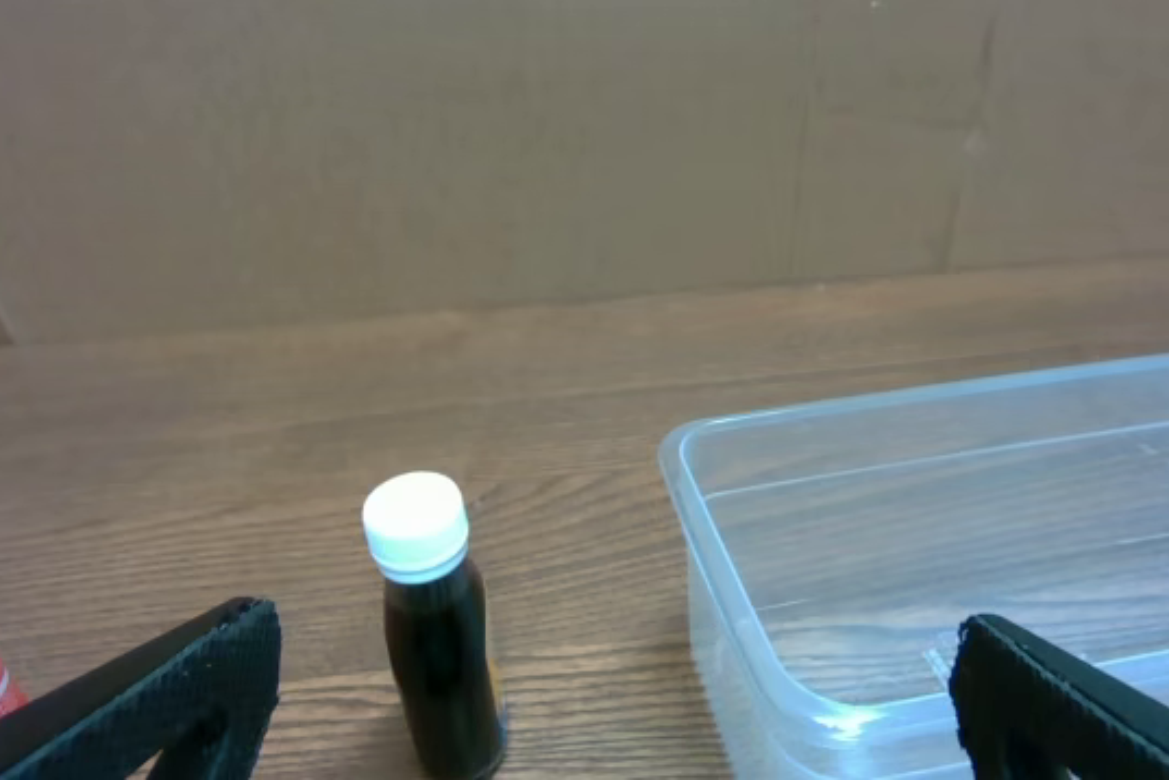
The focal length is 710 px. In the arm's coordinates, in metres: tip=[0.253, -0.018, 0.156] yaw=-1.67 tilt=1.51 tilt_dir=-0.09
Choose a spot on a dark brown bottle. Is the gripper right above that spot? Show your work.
Dark brown bottle: at (416, 515)
Spot straight below the gripper: below the picture
Offset right in the picture ≈ -0.060 m
Offset up in the picture ≈ 0.096 m
Picture right, in the arm's axes = (cos(yaw), sin(yaw)) = (cos(-1.67), sin(-1.67)) = (-0.099, -0.995)
Picture up, in the arm's axes = (-sin(yaw), cos(yaw)) = (0.995, -0.099)
Move = offset right × picture right + offset up × picture up = -0.060 × (-0.099, -0.995) + 0.096 × (0.995, -0.099) = (0.101, 0.050) m
Goal = tip + move = (0.253, -0.018) + (0.101, 0.050) = (0.354, 0.032) m
Length of the move = √(0.101² + 0.050²) = 0.113 m
Lined up (within 0.02 m)? 0.113 ≥ 0.02, so no
